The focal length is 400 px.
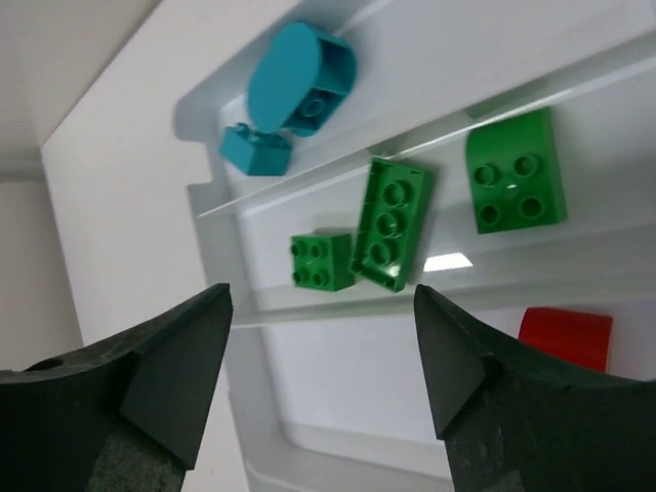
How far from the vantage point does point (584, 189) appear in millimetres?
159

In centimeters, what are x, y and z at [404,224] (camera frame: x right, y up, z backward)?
(3.4, 0.9, -20.3)

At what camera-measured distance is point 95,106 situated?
44.3cm

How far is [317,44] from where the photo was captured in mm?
196

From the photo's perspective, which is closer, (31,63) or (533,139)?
(533,139)

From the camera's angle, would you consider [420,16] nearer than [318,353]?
Yes

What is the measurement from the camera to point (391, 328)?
228mm

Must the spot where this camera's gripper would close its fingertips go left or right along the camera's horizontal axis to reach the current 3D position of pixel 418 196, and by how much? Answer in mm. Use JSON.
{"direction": "right", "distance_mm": 45}

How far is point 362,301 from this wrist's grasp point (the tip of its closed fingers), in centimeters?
9.3

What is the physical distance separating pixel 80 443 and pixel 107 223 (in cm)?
46.4

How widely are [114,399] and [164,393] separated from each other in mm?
22

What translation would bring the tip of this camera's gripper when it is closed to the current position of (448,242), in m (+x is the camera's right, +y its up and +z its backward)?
(0.061, 0.019, -0.050)

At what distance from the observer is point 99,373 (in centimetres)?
7.1

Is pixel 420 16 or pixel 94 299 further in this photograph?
pixel 94 299

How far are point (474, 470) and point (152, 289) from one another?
0.395m

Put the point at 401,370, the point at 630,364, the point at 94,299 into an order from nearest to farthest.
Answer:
the point at 630,364
the point at 401,370
the point at 94,299

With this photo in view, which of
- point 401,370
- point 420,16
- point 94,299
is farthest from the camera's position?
point 94,299

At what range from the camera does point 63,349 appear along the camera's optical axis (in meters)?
0.617

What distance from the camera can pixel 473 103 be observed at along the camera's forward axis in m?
0.168

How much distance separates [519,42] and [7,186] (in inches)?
28.53

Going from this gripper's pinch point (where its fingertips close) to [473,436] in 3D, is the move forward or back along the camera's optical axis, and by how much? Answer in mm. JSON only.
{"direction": "back", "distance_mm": 62}

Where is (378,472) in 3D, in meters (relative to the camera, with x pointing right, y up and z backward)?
(0.025, -0.138, -0.241)

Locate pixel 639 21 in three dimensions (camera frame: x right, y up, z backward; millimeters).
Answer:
(107, 79, -142)

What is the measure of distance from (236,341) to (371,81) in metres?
0.195

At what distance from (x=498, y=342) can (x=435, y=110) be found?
136mm

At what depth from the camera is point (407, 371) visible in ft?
0.735

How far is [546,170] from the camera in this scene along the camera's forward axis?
149mm
